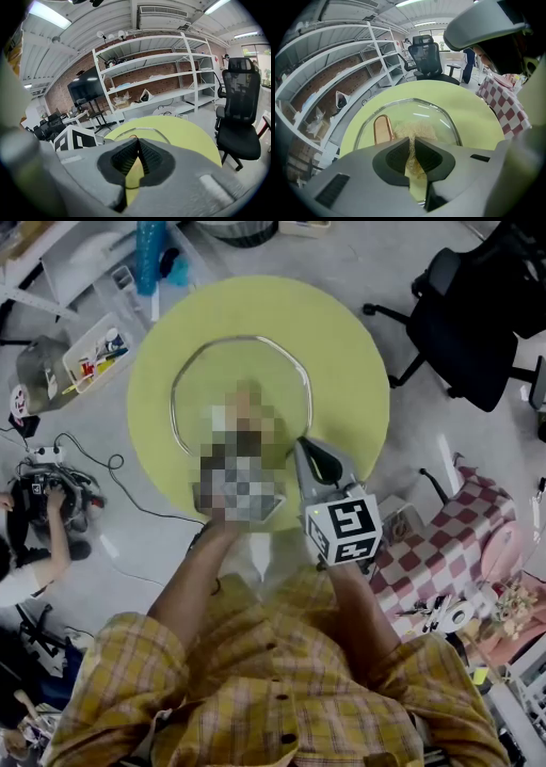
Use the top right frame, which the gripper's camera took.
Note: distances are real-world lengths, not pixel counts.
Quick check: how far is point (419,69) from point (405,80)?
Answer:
It's about 146.0 cm.
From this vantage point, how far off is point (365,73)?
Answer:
Approximately 155.2 cm.
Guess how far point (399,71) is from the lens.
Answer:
Depth: 243.9 cm.
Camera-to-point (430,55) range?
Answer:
The camera is 86.0 cm from point (430,55).
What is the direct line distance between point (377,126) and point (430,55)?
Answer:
121.3 cm or so.
